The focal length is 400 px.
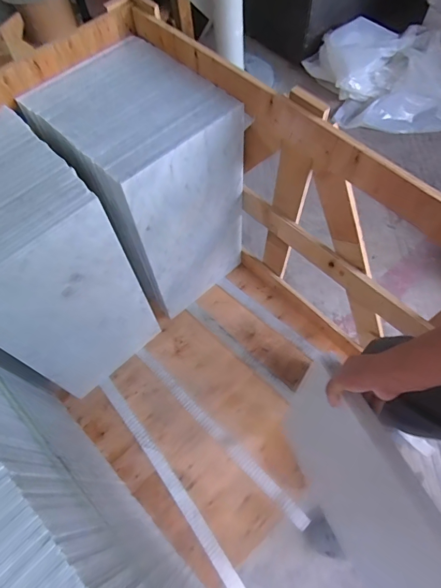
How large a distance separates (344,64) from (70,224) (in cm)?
166.4

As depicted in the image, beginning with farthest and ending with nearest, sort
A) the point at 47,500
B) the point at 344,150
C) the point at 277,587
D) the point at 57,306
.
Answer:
the point at 277,587, the point at 57,306, the point at 344,150, the point at 47,500

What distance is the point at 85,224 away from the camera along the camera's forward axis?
2.372 feet

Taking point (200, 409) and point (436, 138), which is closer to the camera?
point (200, 409)

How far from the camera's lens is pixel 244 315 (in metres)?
1.266

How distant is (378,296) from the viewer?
35.55 inches

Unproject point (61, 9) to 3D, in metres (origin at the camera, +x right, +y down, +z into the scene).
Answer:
(-0.743, -1.327, 1.852)

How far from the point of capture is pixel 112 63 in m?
0.877

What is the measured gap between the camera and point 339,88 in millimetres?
1868

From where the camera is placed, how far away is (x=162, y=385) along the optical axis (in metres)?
1.169

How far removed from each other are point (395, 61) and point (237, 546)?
201.7 centimetres

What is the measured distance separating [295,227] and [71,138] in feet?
1.746

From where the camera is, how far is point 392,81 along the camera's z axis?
6.007 ft

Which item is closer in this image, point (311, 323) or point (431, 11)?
point (311, 323)

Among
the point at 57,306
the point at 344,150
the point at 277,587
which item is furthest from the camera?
the point at 277,587

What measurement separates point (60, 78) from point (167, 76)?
0.232 metres

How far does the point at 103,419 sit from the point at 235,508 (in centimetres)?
44.1

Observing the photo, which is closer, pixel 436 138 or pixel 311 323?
pixel 311 323

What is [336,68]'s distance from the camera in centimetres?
181.3

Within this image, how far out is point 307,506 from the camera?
1017 millimetres

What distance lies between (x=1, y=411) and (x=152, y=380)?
53.8cm

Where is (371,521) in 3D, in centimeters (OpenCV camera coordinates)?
(23.6, 35.5, 61.9)

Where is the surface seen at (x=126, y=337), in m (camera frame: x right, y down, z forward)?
(-0.267, 0.124, 1.128)
